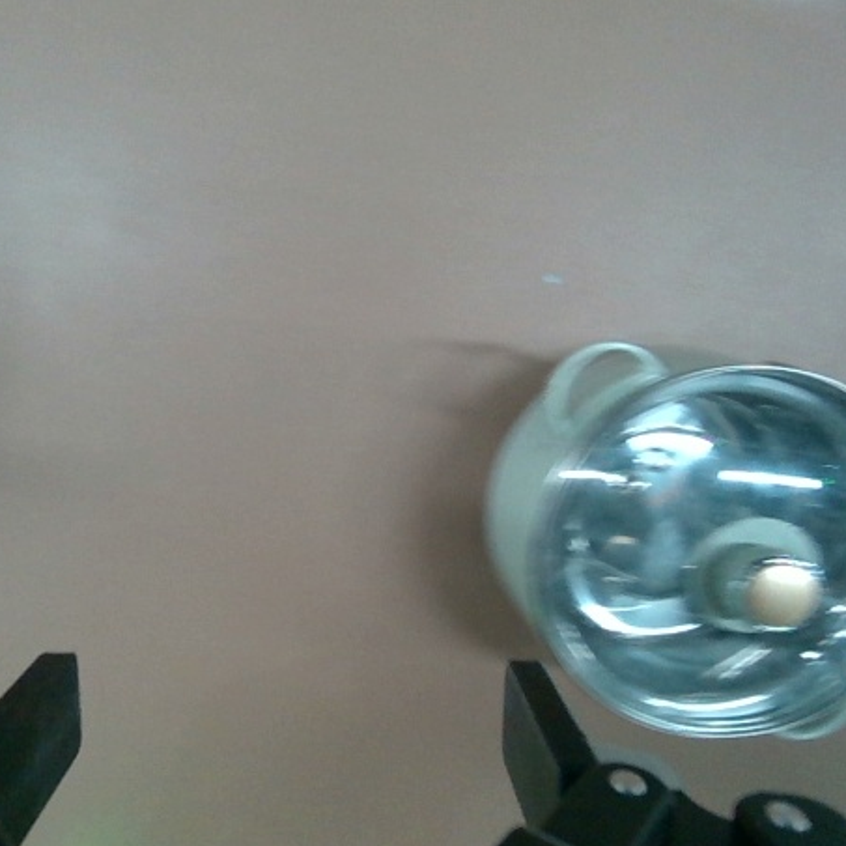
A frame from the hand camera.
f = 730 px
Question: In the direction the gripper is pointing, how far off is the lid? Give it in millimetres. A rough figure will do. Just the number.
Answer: 251

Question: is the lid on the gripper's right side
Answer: yes

